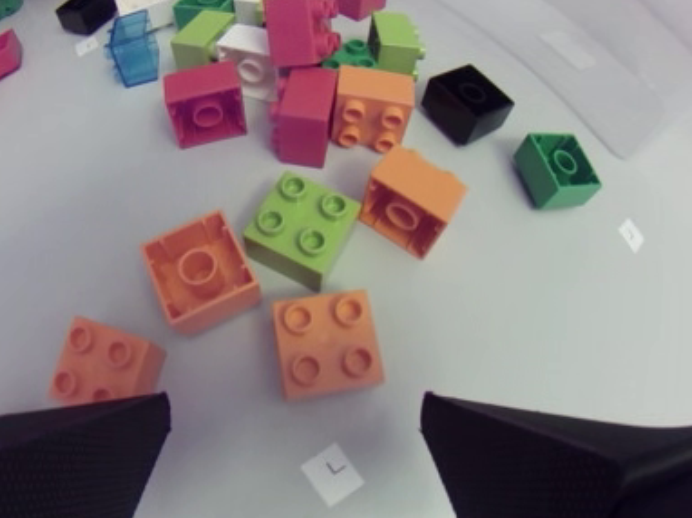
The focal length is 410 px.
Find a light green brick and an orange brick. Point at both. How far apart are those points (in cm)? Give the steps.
Light green brick: pixel (303, 223), depth ≈ 14.1 cm
Orange brick: pixel (326, 343), depth ≈ 12.7 cm
Difference in the image plane ≈ 4.0 cm
Depth difference = 14.1 - 12.7 = 1.4 cm
Total distance = √(difference in the image plane² + depth difference²) = √(4.0² + 1.4²) = 4.2 cm
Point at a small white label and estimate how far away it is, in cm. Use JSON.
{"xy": [332, 473], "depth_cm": 13.2}
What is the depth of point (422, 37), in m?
0.209
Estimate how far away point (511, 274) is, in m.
0.158
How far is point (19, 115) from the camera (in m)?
0.188
